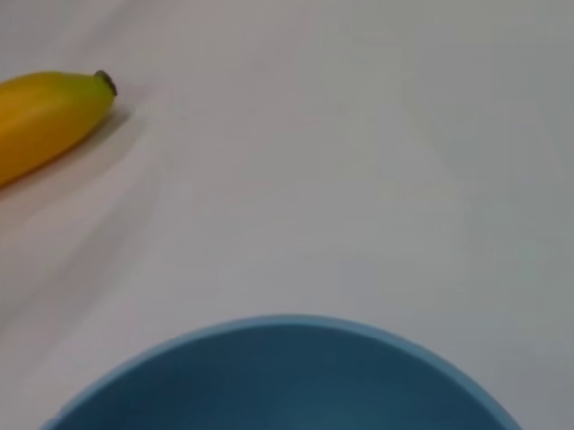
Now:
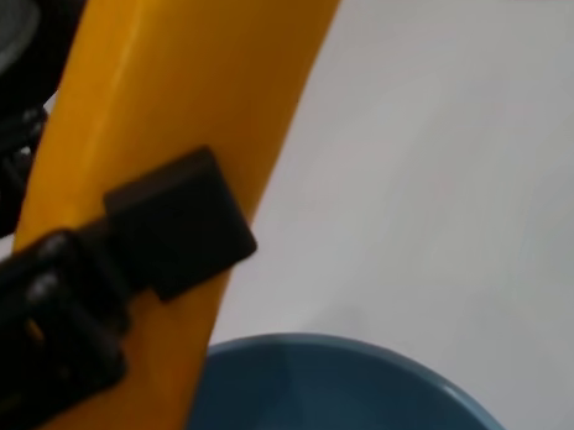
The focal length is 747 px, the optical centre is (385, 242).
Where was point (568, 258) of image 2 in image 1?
[447, 40]
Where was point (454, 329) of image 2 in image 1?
[309, 96]
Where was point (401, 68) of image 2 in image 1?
out of view
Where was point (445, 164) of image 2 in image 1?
out of view
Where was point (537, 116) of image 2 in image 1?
out of view
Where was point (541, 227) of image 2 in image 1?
[425, 4]
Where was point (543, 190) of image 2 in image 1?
out of view
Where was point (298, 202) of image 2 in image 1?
out of view
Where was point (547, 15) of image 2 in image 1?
out of view
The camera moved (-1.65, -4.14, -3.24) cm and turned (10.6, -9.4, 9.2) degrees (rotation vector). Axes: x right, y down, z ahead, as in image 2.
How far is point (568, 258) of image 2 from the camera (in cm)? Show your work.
Same point in image 1: (447, 40)
Lens distortion: small
Corrected for the turn = (447, 40) rotated by (-10.6, 9.4, -9.2) degrees = (547, 163)
Parallax in y = 163 − 258 = -95 px
Pixels from centre = 163 − 242 = -79 px
Depth = (focal length × move down − pixels from centre × move ahead) / parallax = (747 × (-4.14) − (-79) × (-3.24)) / (-95) = (-3092.58 − 255.96) / (-95) = -3348.54 / (-95) = 35.2 cm
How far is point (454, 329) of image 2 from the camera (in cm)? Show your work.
Same point in image 1: (309, 96)
Lens distortion: small
Corrected for the turn = (309, 96) rotated by (-10.6, 9.4, -9.2) degrees = (421, 240)
Parallax in y = 240 − 329 = -89 px
Pixels from centre = 240 − 242 = -2 px
Depth = (focal length × move down − pixels from centre × move ahead) / parallax = (747 × (-4.14) − (-2) × (-3.24)) / (-89) = (-3092.58 − 6.48) / (-89) = -3099.06 / (-89) = 34.8 cm
